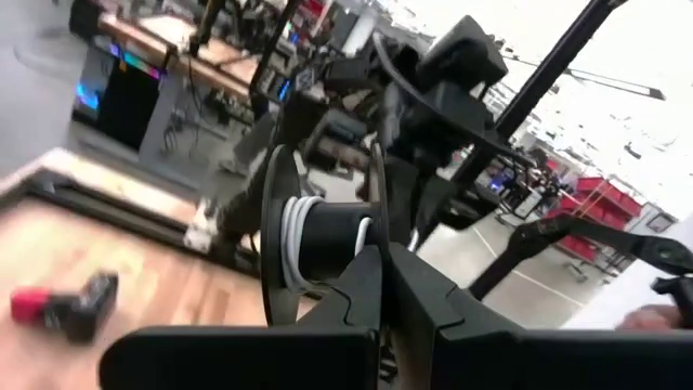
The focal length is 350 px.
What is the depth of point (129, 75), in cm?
215.3
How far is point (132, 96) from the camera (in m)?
2.200
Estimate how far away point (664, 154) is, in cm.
395.1
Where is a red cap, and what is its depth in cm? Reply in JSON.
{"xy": [29, 299], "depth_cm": 47.0}
